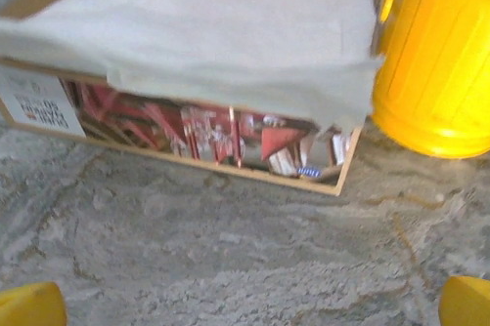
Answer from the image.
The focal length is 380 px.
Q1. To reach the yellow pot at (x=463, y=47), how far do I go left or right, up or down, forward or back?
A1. right by 0.101 m, up by 0.041 m and forward by 0.114 m

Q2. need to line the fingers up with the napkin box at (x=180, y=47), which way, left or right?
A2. left

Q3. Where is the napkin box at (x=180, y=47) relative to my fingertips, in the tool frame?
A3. left by 0.044 m, up by 0.030 m and forward by 0.182 m

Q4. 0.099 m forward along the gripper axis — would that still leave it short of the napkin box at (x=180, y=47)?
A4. yes

